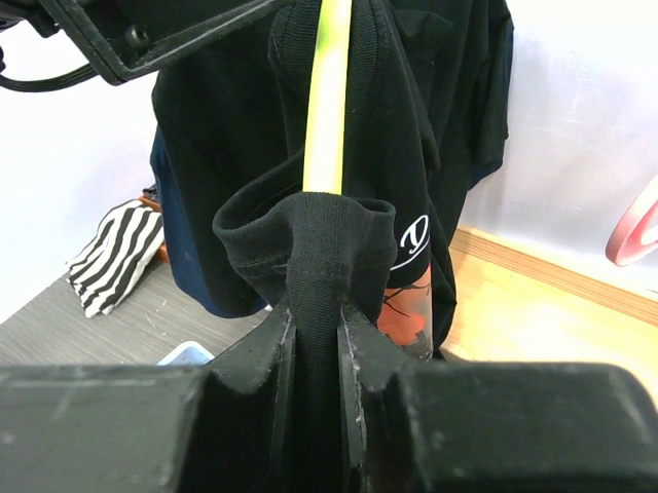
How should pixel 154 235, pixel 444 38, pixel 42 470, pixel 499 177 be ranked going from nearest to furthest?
pixel 42 470 < pixel 444 38 < pixel 499 177 < pixel 154 235

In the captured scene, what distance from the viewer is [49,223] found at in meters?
0.784

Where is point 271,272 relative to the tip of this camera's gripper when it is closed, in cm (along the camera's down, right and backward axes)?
(-1.0, -1.8, -0.6)

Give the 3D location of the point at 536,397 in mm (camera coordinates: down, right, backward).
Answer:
(12, 17, -32)

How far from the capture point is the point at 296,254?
0.373 feet

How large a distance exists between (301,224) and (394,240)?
0.139 ft

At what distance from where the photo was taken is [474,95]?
0.440 meters

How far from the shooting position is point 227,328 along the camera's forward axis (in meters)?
0.654

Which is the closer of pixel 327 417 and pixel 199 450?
pixel 199 450

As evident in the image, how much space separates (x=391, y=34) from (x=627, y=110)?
1.683 feet

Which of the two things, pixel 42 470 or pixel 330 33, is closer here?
pixel 42 470

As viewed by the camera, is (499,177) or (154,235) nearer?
(499,177)

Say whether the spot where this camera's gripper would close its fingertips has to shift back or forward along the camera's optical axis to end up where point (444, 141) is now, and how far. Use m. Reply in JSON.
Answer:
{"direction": "forward", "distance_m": 0.311}

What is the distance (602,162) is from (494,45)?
26.7cm

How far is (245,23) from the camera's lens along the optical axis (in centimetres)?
12.5

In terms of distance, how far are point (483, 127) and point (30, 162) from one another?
30.09 inches

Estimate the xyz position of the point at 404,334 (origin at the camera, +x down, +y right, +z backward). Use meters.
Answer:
(0.049, 0.047, -0.236)

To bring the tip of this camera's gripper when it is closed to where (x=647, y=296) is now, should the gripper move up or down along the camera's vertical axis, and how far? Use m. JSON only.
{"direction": "down", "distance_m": 0.045}

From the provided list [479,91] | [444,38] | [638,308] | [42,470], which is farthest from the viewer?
[638,308]

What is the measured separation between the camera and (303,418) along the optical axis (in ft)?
0.356

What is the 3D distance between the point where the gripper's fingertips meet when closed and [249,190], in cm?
6.9

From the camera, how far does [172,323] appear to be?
673 mm

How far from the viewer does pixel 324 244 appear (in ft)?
0.368

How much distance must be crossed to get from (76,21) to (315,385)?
0.402 feet

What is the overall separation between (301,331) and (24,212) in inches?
33.12

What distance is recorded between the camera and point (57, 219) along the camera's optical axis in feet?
2.605

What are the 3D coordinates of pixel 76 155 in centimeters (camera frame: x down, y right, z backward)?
(-19.0, -48.9, -79.3)
